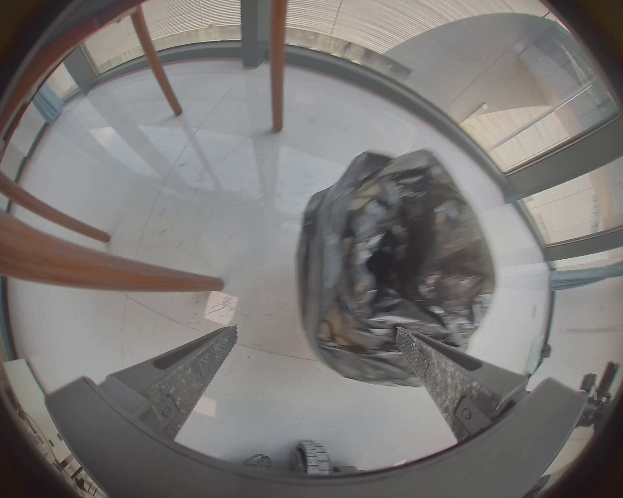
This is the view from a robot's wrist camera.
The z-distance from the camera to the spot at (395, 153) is 51.6 centimeters.
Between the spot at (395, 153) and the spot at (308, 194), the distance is 38.4 centimeters.
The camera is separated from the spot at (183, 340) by 29.4 centimeters.
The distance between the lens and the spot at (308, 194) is 41.2 centimeters.
